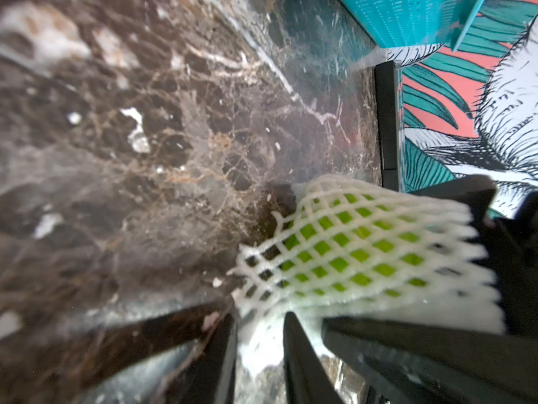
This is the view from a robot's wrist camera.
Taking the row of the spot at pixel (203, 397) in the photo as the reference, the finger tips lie above it.
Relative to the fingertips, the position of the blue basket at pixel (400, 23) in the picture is higher.
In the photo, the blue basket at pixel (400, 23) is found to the right of the gripper.
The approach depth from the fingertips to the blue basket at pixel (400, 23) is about 259mm.
